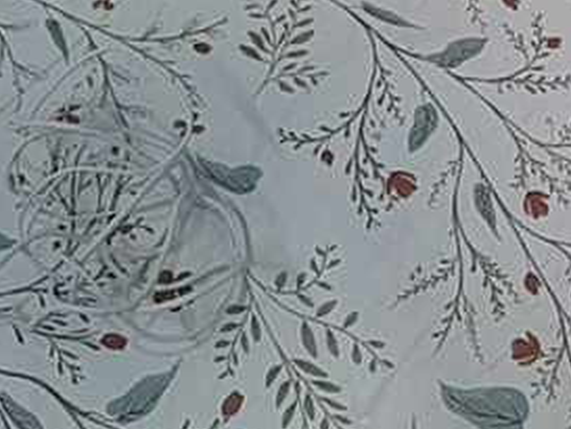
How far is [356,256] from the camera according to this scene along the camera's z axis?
0.855 ft

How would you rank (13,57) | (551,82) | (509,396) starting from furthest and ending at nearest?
(13,57)
(551,82)
(509,396)

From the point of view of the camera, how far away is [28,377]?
24.9 centimetres

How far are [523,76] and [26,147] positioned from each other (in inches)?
8.34

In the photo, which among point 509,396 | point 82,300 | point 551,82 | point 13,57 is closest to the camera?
point 509,396

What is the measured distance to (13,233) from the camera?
0.893ft

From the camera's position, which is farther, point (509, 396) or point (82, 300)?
point (82, 300)

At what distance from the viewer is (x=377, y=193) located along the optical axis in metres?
0.269

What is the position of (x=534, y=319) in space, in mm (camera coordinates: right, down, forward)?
(90, 38, 247)

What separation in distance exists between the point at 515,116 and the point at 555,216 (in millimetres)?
45

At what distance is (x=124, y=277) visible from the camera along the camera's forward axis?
10.31 inches

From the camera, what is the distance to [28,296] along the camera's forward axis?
261 millimetres

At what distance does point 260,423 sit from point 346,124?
0.119 m

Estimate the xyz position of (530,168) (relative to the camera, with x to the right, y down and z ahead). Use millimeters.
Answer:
(96, -17, 269)

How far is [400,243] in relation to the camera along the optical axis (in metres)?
0.261

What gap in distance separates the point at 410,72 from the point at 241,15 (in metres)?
0.079

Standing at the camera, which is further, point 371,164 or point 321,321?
point 371,164

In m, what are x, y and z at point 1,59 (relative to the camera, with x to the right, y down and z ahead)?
(-0.131, -0.071, 0.306)

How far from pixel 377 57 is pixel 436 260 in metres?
0.090

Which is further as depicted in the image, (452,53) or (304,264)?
(452,53)

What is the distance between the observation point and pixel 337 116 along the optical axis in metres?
0.283

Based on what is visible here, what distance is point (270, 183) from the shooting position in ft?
0.899

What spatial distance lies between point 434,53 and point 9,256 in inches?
7.61
